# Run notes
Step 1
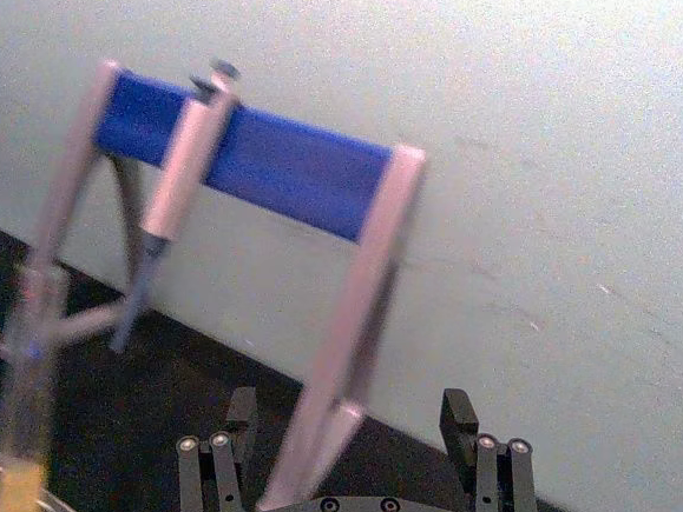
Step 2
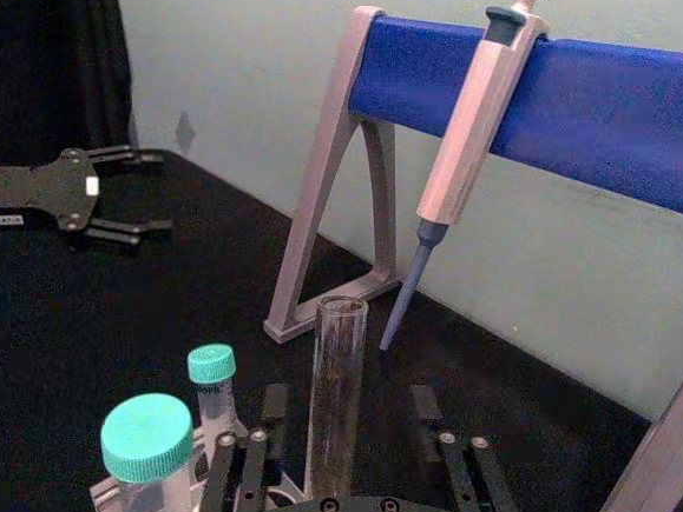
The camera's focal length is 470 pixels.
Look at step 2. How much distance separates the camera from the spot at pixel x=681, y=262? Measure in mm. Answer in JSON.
{"answer_mm": 336}
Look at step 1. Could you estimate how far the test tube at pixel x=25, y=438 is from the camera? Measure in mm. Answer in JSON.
{"answer_mm": 222}
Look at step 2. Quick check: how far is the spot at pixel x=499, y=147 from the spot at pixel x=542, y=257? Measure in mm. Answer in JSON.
{"answer_mm": 171}
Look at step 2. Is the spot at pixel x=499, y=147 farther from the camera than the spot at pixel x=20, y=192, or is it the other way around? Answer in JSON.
{"answer": "spot at pixel x=20, y=192"}
